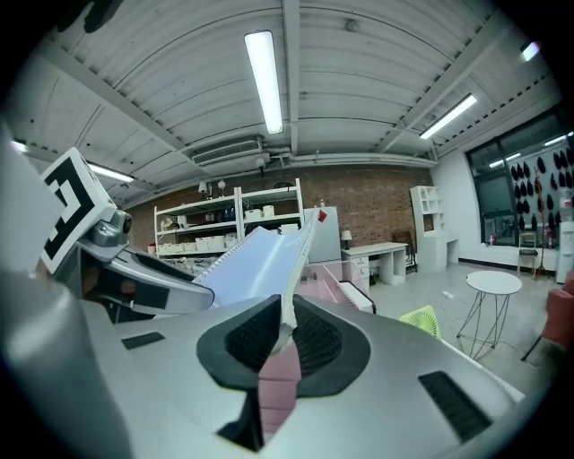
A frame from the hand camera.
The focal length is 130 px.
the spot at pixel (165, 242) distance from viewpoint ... 107 in.
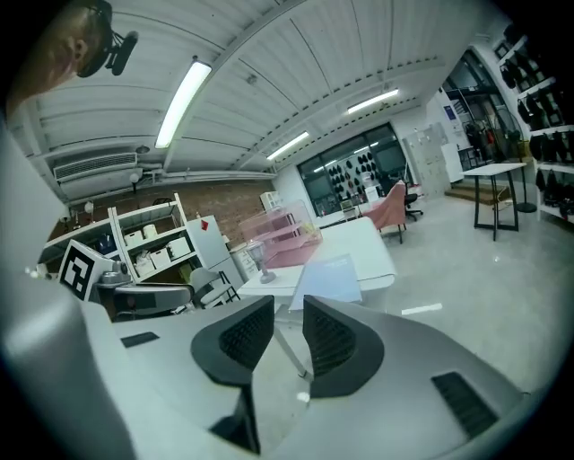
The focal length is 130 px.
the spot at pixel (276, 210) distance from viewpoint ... 23 in.
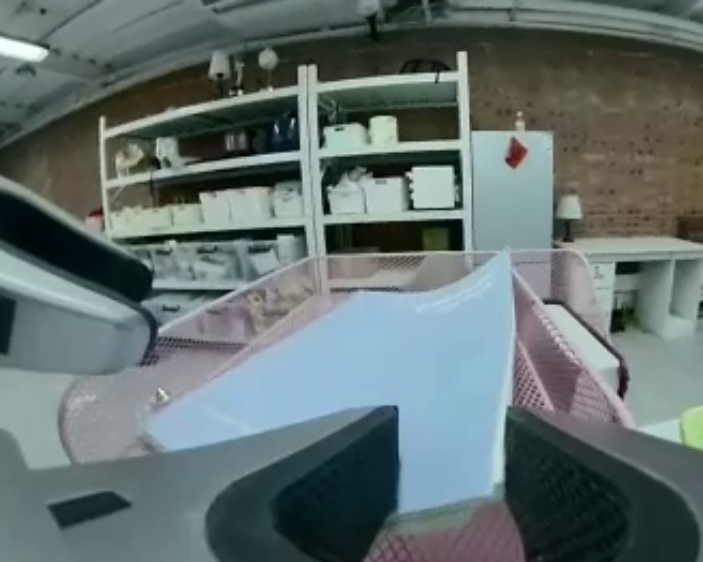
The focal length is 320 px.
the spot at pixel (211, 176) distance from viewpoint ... 111 in.
